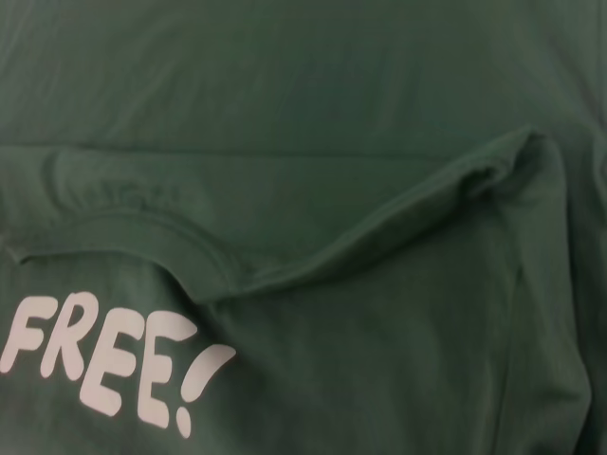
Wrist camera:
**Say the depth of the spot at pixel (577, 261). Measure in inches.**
I'd estimate 8.6 inches.

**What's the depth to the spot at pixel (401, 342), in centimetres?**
23.7 centimetres.

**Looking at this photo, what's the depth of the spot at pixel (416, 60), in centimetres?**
Approximately 29.2 centimetres.

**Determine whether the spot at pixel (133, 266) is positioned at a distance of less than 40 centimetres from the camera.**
yes

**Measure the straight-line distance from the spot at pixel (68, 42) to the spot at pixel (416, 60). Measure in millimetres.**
Estimated: 301 millimetres.

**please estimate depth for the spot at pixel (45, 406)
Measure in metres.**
Roughly 0.316 metres from the viewpoint.

